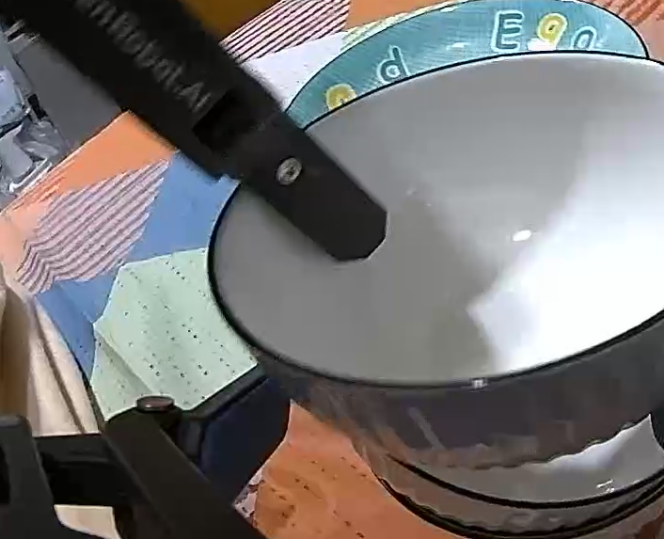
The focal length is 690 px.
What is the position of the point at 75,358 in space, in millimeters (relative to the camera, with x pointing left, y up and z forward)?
(152, -53, 391)

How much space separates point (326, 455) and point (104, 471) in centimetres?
19.8

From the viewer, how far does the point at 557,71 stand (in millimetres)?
169

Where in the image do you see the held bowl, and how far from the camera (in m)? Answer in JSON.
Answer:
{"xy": [550, 224], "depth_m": 0.170}

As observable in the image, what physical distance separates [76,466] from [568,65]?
14.6 centimetres

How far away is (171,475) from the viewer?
80mm

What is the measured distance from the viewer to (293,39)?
59.7cm

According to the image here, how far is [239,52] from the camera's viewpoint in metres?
0.61

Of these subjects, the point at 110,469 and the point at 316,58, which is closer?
the point at 110,469

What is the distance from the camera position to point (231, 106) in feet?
0.41

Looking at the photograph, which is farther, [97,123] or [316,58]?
[97,123]

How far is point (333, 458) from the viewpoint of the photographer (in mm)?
279

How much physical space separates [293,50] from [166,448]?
53.6cm

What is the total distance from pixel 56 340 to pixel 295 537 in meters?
0.21

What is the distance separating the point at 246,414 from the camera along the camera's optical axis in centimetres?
11.9

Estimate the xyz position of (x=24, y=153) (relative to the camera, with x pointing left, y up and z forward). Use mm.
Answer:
(691, 239, 1441)

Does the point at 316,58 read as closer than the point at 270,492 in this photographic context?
No

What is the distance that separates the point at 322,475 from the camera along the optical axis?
0.28 meters
